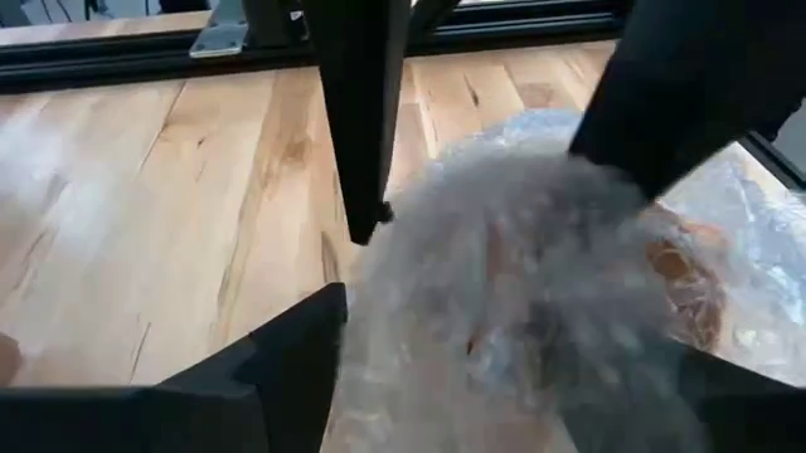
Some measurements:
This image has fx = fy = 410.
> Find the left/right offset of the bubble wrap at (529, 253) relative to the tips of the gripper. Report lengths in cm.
1.5 centimeters to the right
